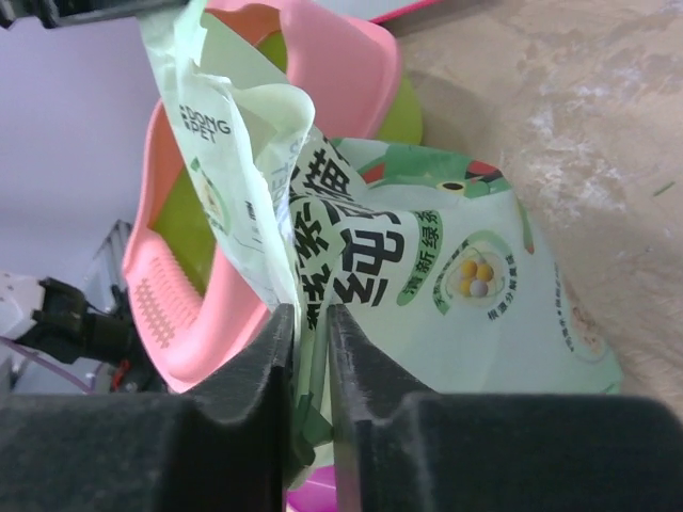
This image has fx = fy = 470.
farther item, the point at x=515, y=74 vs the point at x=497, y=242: The point at x=515, y=74.
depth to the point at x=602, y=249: 29 cm.
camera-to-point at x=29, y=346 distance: 53 cm.
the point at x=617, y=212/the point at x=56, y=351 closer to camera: The point at x=617, y=212.
